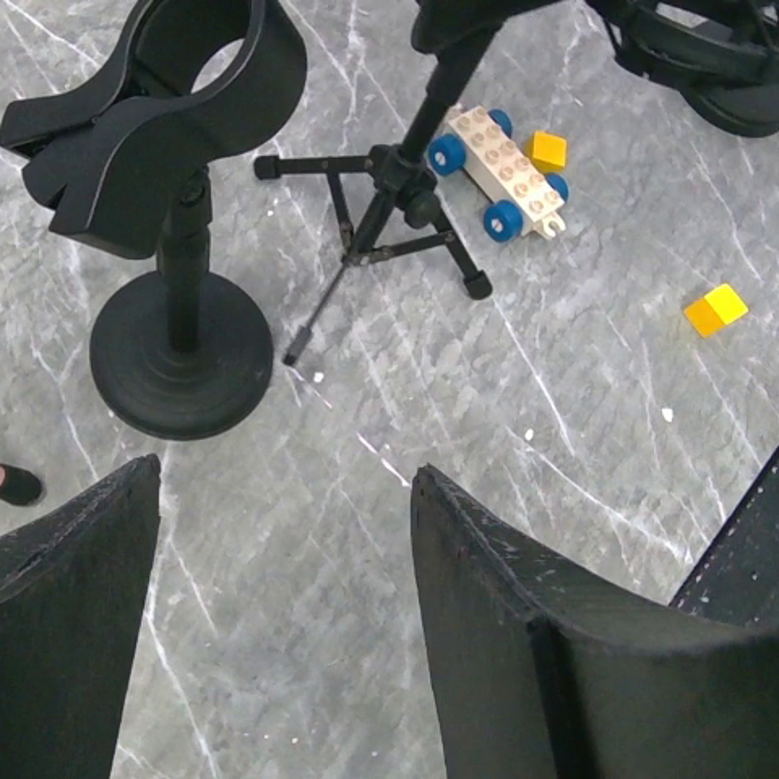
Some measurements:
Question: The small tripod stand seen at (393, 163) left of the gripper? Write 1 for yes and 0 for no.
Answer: 0

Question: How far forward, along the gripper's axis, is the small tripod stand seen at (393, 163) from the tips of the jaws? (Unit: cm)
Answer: Still 26.9 centimetres.

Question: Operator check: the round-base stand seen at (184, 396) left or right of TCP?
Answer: The round-base stand seen at (184, 396)? left.

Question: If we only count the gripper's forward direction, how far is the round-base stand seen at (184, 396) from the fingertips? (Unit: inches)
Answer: It's 7.0 inches.

